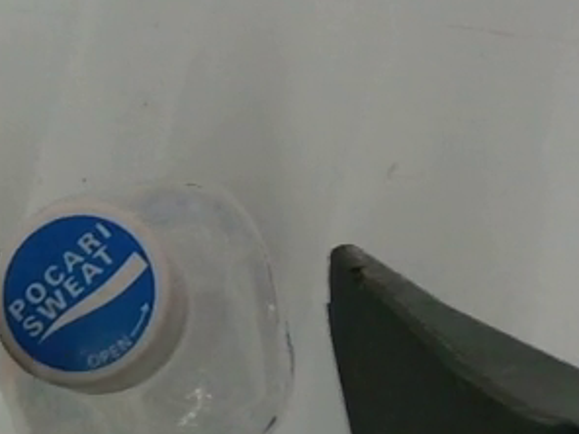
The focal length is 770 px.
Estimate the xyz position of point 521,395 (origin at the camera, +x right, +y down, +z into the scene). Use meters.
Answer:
(0.023, 0.018, 0.082)

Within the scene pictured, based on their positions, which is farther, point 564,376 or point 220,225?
point 220,225

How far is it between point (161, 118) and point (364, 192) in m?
0.09

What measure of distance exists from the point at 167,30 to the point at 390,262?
5.58 inches

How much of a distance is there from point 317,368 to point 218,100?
12.0 cm

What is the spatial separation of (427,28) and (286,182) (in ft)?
0.30

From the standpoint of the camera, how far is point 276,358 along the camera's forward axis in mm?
306

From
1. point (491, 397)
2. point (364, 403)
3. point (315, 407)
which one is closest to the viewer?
point (491, 397)

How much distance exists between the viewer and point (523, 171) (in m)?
0.32

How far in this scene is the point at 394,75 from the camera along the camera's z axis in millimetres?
334

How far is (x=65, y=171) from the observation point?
1.065 feet

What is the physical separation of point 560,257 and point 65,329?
24.6cm

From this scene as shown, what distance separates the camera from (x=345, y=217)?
320 mm

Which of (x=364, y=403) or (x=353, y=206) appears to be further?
(x=353, y=206)

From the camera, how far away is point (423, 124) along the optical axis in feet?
1.08

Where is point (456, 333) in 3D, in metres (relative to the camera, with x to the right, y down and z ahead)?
(0.021, 0.015, 0.103)

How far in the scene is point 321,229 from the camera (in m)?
0.32

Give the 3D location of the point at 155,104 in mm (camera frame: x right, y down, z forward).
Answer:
(-59, -50, 332)

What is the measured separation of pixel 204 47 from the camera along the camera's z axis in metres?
0.34

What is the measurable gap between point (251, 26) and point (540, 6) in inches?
4.86

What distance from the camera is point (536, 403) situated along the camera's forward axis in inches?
3.12

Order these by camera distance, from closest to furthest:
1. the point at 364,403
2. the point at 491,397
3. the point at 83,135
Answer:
the point at 491,397, the point at 364,403, the point at 83,135

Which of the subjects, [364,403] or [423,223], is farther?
[423,223]
